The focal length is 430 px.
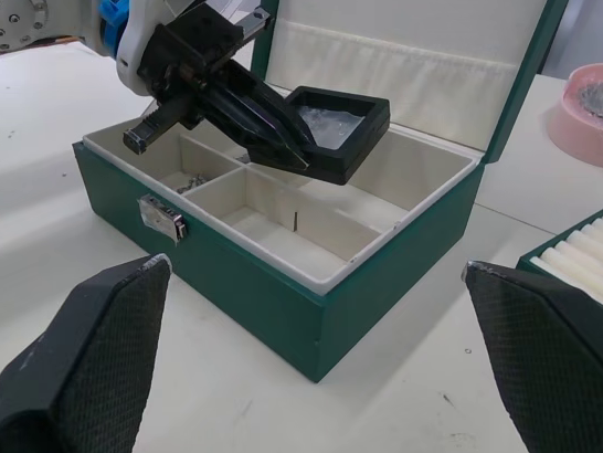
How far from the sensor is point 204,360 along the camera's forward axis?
0.222 metres

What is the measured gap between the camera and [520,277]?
0.087 metres

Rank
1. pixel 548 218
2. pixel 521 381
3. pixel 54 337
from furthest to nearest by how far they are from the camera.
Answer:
pixel 548 218
pixel 521 381
pixel 54 337

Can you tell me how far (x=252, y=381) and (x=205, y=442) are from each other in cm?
3.7

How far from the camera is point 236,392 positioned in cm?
20.8

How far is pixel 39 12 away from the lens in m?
0.237

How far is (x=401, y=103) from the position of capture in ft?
1.097

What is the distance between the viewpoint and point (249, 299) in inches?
8.87

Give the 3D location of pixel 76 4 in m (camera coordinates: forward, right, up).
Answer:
(0.243, -0.128, 0.126)

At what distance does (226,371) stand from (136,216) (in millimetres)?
123

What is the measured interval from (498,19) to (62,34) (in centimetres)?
27.0

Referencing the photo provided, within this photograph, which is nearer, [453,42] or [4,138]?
[453,42]

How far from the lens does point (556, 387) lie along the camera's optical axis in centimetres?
7.2

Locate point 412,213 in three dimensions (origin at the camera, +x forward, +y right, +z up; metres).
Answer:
(0.228, 0.057, 0.006)

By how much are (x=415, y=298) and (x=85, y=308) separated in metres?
0.224

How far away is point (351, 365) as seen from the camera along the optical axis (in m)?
0.224

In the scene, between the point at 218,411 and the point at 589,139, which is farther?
the point at 589,139
